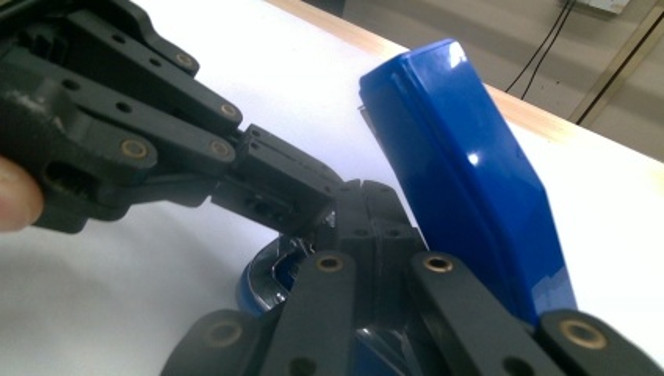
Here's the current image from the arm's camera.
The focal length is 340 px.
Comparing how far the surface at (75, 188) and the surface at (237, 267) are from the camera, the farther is the surface at (237, 267).
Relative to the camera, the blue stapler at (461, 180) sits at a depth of seventy millimetres.
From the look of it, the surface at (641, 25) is nine hundred seventy-one millimetres from the camera.
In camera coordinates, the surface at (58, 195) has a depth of sixty-nine millimetres.
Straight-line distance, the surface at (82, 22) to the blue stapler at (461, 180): one hundred one millimetres.
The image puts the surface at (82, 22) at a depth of eighty-seven millimetres.
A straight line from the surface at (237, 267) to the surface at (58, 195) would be eighty-two millimetres long.
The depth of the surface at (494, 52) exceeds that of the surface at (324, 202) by one thousand one hundred four millimetres.
